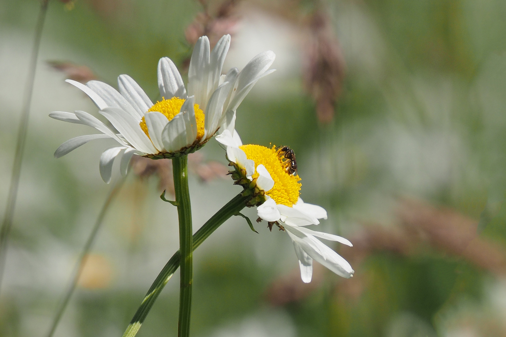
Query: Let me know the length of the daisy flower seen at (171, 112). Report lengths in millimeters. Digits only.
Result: 50
